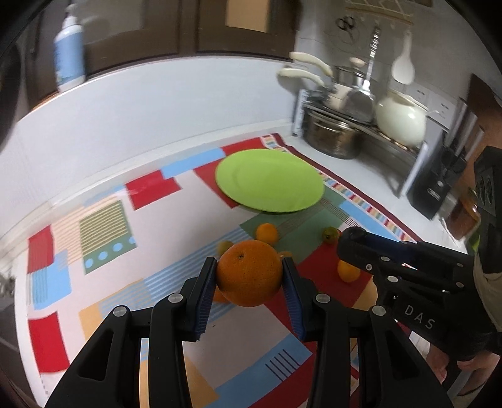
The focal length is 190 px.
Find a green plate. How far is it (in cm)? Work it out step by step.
Location: (264, 180)
Endpoints: (215, 175), (323, 186)
Size in pixels = sqrt((323 - 215)^2 + (186 - 175)^2) = 109 px
Real size ≈ 21.9 cm
Distance = focal length * real size / size in pixels = 190 * 21.9 / 109 = 38.2 cm
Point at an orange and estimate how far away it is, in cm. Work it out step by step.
Location: (250, 268)
Endpoints: (216, 273), (281, 273)
Size in pixels = 281 - 216 = 65 px
Real size ≈ 3.7 cm
Distance = focal length * real size / size in pixels = 190 * 3.7 / 65 = 10.8 cm
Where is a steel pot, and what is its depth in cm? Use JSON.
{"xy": [333, 138], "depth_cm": 48.0}
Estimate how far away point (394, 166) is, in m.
0.53
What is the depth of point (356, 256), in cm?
13.1
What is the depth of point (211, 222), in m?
0.31
